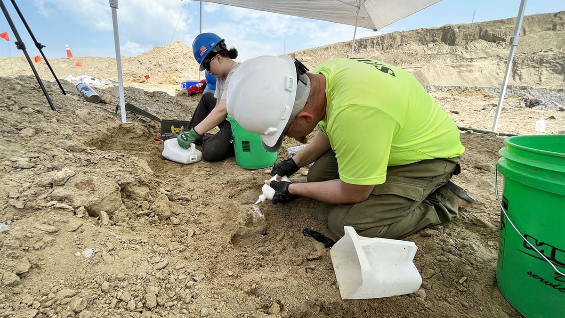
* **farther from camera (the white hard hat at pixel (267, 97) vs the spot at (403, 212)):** The spot at (403, 212).
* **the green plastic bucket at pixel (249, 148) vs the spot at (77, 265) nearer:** The spot at (77, 265).
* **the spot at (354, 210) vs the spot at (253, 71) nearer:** The spot at (253, 71).
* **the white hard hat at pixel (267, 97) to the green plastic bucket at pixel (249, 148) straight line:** 82.9 centimeters.
